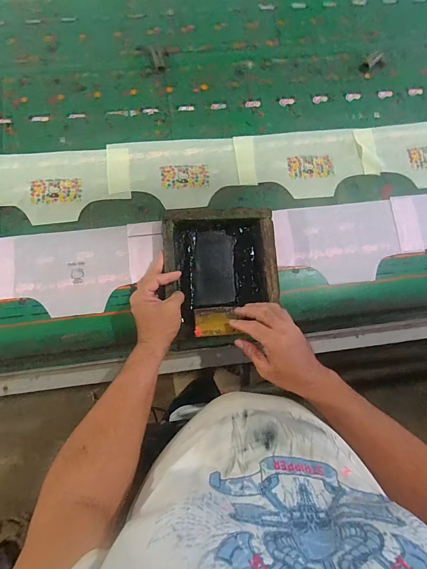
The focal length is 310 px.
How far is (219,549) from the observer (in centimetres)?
23.2

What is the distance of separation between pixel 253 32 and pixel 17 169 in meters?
0.616

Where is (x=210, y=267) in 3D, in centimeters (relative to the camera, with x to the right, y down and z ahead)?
(-0.7, -3.4, 61.7)

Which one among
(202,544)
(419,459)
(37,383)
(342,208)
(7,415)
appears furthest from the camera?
(7,415)

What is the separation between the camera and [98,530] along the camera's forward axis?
0.317 m

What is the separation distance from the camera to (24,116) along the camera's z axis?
25.91 inches

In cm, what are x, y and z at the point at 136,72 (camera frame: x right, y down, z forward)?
(-17.3, -47.4, 68.9)

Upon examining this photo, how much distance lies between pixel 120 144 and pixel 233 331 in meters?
0.467

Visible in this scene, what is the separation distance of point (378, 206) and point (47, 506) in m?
0.743

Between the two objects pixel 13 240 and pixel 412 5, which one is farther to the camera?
pixel 412 5

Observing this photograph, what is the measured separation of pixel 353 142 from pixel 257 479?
676 mm

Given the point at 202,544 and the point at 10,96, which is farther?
the point at 10,96

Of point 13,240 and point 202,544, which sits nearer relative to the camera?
point 202,544

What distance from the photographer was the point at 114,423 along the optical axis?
41.4cm

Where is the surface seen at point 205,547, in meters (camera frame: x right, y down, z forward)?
(-0.006, 0.200, 0.234)

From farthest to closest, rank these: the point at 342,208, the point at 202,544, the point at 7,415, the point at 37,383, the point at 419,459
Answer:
1. the point at 7,415
2. the point at 342,208
3. the point at 37,383
4. the point at 419,459
5. the point at 202,544

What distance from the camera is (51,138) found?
65.5 centimetres

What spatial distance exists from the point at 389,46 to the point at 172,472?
96.9cm

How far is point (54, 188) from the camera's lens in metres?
0.633

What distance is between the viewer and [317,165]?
66.9cm

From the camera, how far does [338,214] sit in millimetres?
650

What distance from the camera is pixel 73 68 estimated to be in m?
0.683

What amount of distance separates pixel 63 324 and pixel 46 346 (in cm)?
5.2
